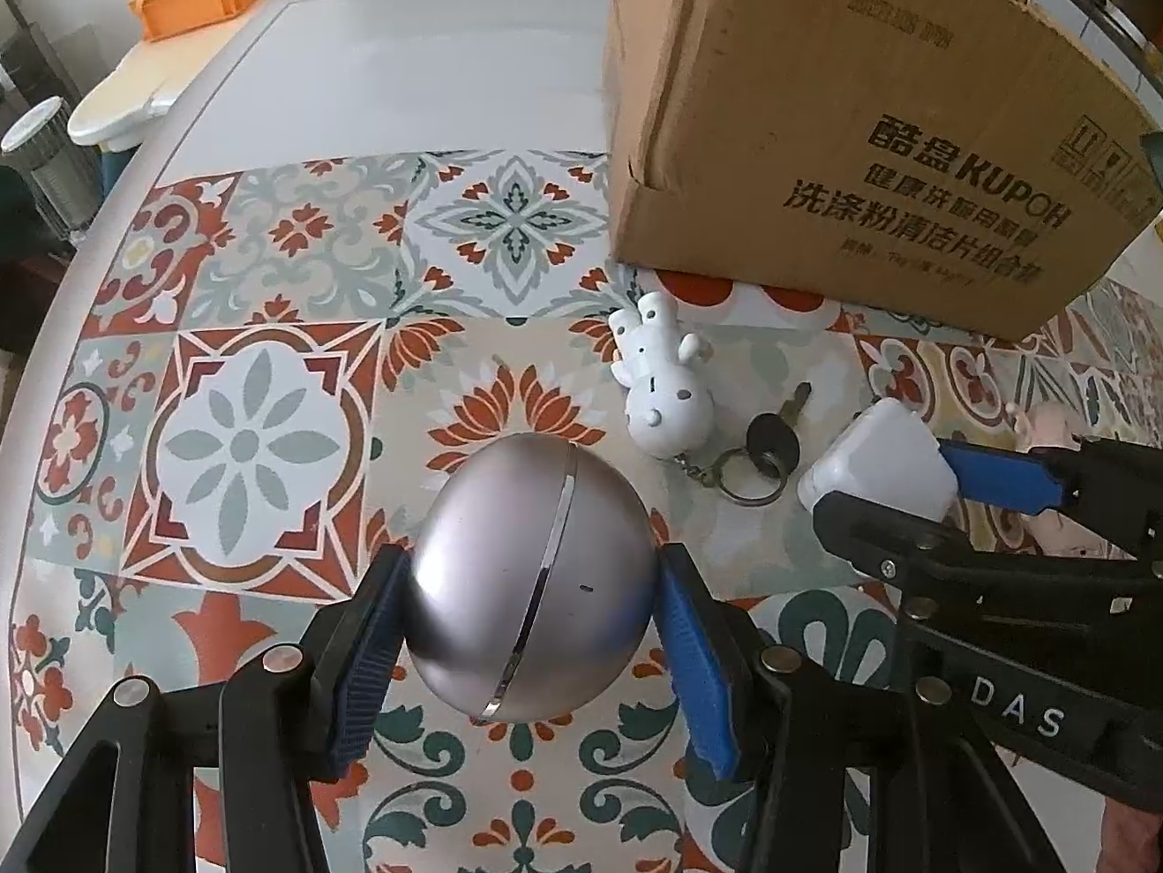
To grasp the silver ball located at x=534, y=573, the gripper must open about 0.048 meters.
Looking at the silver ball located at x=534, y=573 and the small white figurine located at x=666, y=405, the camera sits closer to the silver ball.
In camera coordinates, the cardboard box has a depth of 0.114 meters.
